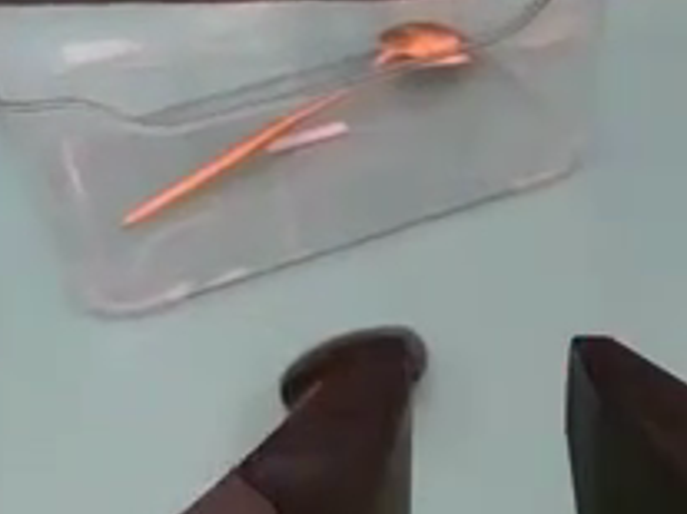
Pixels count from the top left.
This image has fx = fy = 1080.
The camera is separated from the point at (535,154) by 45.5 centimetres.
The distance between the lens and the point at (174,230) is 41.6 centimetres.
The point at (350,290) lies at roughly 42.7 centimetres from the camera.
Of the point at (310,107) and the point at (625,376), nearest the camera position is the point at (625,376).
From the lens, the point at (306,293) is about 42.9 centimetres away.
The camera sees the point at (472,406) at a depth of 37.4 centimetres.
